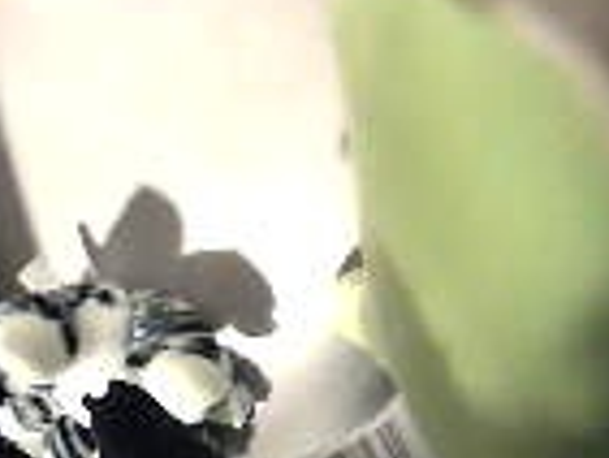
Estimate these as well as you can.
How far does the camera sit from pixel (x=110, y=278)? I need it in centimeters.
16.3 cm
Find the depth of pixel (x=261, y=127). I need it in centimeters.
12.4 cm
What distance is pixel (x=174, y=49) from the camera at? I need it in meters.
0.119 m
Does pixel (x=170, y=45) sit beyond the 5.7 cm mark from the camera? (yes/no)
Yes
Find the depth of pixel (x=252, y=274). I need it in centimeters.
14.3 cm
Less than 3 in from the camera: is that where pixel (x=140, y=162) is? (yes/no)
No
